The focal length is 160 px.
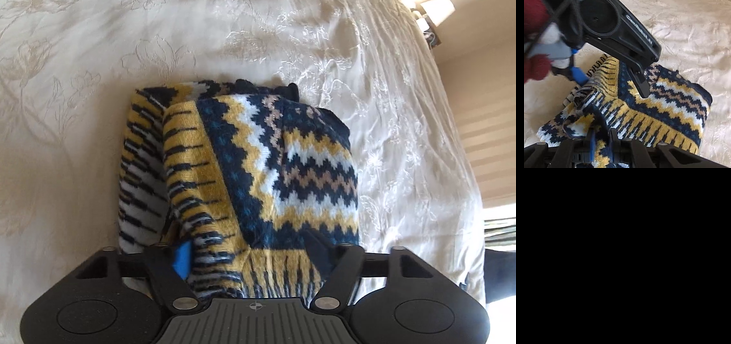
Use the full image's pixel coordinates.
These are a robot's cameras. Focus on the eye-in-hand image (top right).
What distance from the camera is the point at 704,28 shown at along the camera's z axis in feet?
2.10

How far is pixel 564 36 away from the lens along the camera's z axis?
0.14 metres

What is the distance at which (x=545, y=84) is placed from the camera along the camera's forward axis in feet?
0.89

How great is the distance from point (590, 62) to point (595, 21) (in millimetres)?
192

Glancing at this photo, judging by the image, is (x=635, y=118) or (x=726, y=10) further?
(x=726, y=10)

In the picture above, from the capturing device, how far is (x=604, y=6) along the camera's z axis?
5.39 inches

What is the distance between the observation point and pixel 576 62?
12.68 inches

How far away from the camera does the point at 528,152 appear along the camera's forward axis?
0.07 metres

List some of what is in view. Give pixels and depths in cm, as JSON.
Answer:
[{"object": "sweater", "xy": [655, 113], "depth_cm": 22.5}]

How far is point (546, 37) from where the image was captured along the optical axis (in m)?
0.11

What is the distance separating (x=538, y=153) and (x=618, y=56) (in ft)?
0.40

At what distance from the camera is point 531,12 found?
9.5 cm

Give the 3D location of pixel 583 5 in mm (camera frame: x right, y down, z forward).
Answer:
(-38, -74, 136)

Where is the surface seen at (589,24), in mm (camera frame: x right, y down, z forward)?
(-34, -57, 144)

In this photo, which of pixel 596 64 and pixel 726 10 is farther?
pixel 726 10

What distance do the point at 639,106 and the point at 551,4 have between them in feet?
0.55

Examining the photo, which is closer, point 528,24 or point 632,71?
point 528,24

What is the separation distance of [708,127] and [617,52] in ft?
0.76
